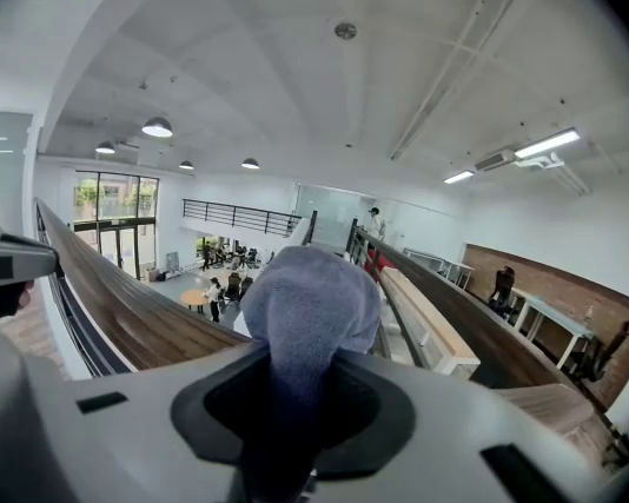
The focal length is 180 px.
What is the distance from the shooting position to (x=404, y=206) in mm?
5424

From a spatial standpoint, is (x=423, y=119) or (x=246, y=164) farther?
(x=246, y=164)

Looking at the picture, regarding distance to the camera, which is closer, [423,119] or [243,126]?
[423,119]

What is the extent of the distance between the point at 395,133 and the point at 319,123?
196.0 cm

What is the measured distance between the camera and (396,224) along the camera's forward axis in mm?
5542

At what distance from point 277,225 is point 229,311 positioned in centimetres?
366.0

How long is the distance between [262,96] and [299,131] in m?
1.832

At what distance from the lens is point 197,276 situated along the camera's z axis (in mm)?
7707

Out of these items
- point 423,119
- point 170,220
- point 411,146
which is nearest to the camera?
point 423,119

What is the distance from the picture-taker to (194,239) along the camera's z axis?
826.4 centimetres

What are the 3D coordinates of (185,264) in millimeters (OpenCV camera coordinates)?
(-6641, 631, 7812)

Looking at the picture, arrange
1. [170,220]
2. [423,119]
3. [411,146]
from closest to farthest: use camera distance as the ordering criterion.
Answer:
[423,119], [411,146], [170,220]

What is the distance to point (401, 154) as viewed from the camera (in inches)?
183.13

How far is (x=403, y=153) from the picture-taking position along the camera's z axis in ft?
15.085

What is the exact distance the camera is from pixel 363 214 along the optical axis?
7.326 metres

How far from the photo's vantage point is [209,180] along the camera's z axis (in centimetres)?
669.5

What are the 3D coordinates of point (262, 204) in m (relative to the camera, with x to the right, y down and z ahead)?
(-2.004, -1.847, 6.603)

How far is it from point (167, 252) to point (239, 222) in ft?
13.013

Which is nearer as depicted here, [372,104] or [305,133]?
[372,104]

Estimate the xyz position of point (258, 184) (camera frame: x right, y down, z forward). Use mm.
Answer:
(-2111, -2612, 6432)

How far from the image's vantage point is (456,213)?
502.4cm

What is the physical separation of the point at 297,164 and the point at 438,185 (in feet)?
15.467

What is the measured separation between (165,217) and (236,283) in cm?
456.0
